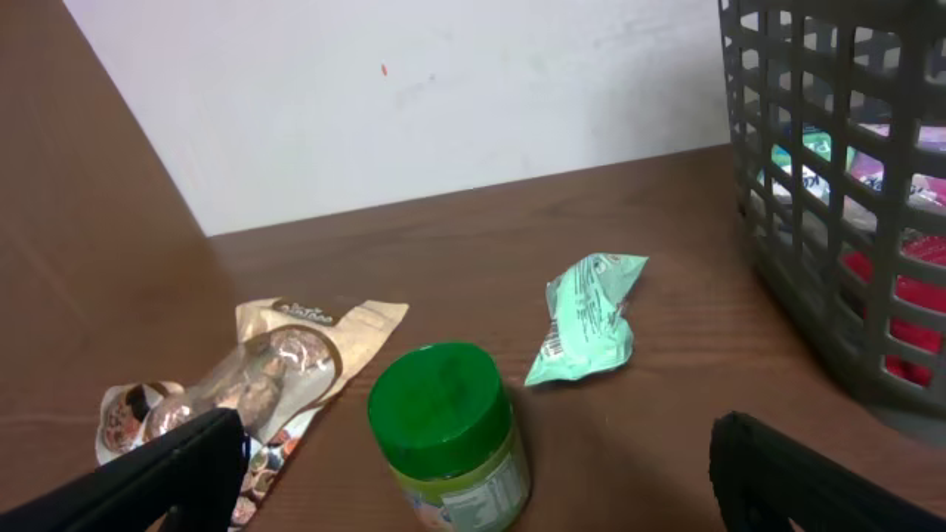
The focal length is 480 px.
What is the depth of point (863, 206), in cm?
18.8
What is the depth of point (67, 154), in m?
0.545
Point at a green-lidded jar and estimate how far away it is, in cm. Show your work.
Location: (441, 420)
Endpoints: (390, 463), (513, 420)
Apparent size = √((513 - 390)² + (463 - 420)²) = 130 px
Physical size ≈ 5.9 cm
Distance from the camera = focal length × physical size / apparent size = 480 × 5.9 / 130 = 21.8 cm
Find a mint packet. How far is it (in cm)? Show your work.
Location: (589, 339)
Endpoints: (550, 315), (629, 328)
Apparent size = √((629 - 550)² + (328 - 315)²) = 80 px
Physical size ≈ 4.9 cm
Distance from the camera = focal length × physical size / apparent size = 480 × 4.9 / 80 = 29.4 cm
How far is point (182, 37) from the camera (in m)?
0.571
